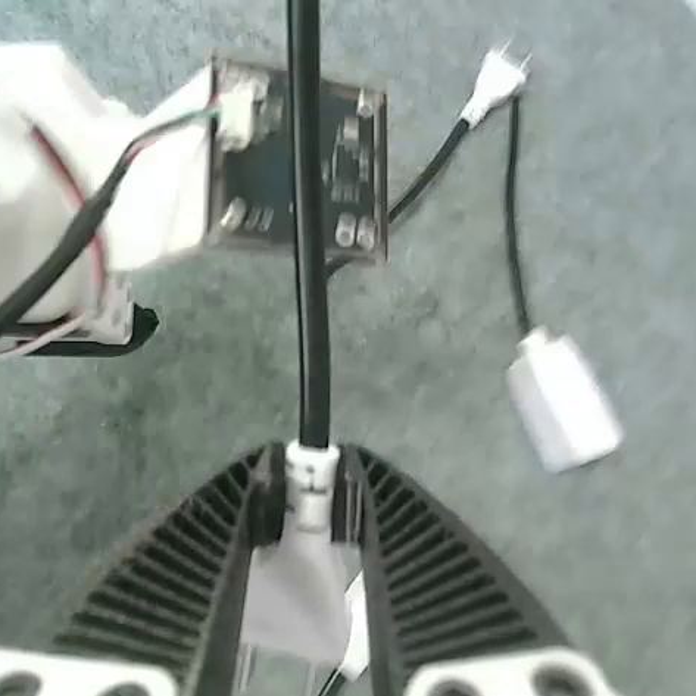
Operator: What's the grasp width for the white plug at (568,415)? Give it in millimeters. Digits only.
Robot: 33
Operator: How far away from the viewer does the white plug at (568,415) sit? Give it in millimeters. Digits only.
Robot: 263
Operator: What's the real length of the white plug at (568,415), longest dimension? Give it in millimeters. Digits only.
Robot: 56
